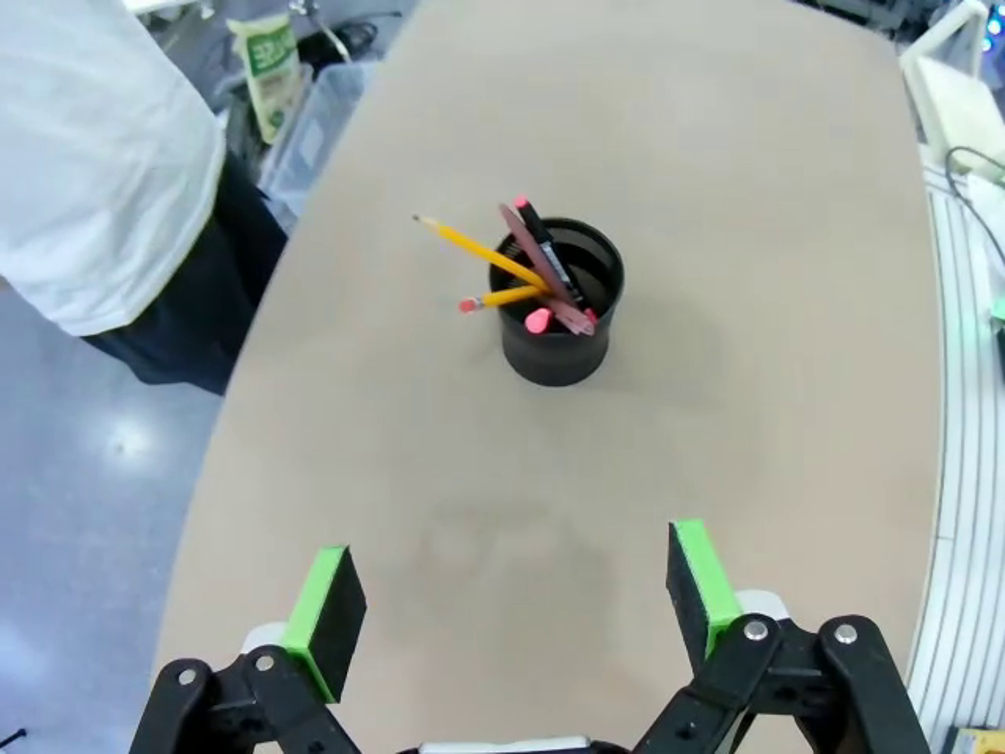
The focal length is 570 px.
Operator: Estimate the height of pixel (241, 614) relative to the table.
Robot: approx. 0.0 cm
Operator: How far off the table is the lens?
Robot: approx. 40.6 cm
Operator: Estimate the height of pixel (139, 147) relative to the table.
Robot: approx. 4.4 cm
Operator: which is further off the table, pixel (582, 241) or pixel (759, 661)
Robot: pixel (759, 661)
